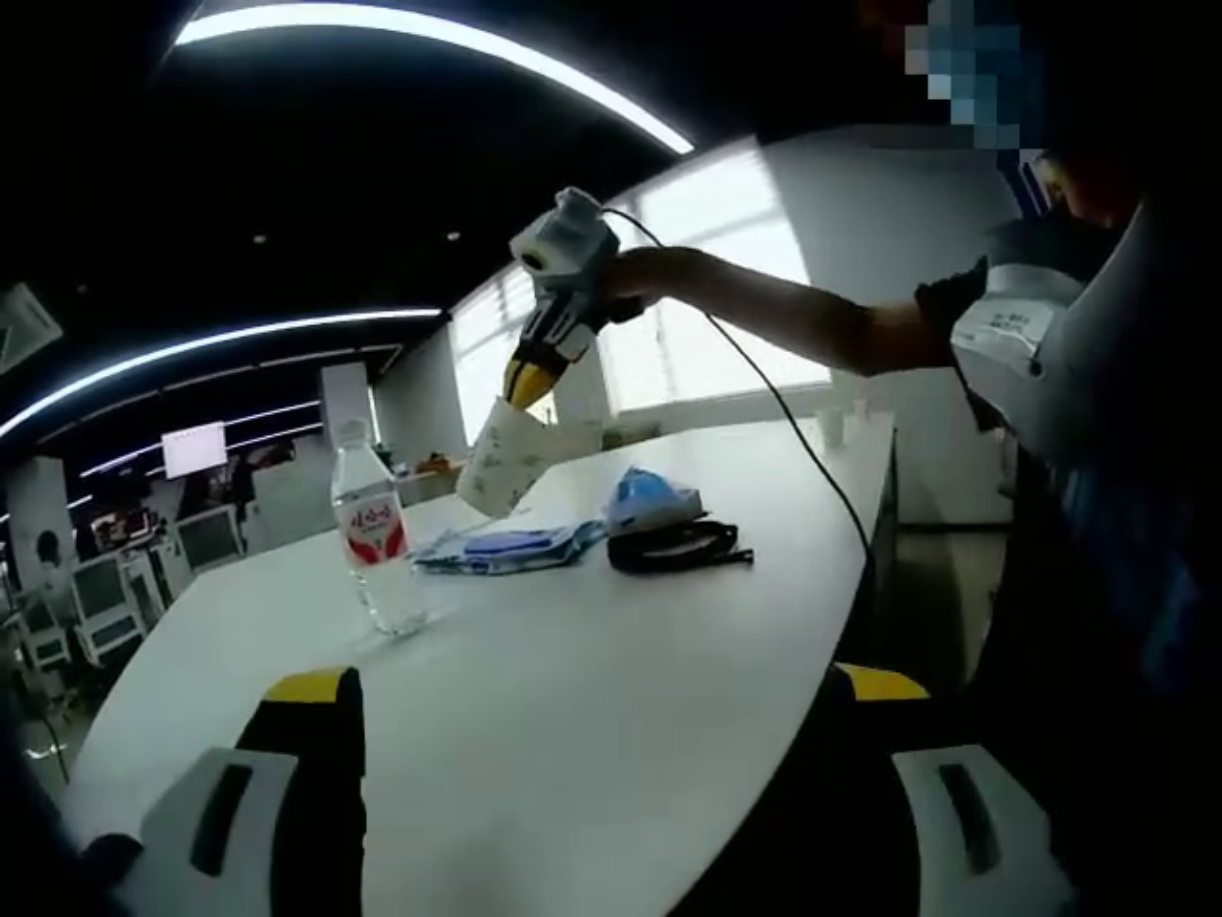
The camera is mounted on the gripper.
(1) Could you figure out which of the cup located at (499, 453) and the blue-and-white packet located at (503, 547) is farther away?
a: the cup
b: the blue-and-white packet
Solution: b
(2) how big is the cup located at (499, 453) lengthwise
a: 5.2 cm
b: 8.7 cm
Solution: b
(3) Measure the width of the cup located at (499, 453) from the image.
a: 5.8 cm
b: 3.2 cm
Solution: a
